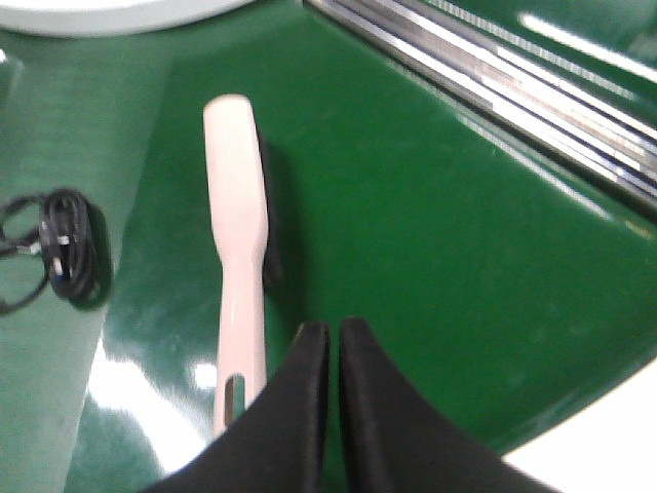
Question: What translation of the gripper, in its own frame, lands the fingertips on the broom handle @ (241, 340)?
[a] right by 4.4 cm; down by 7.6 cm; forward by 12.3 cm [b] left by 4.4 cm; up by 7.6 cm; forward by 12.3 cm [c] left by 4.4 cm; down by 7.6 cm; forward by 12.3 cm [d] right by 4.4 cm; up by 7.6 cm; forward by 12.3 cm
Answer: c

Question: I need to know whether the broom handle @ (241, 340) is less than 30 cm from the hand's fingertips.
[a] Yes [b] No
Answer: a

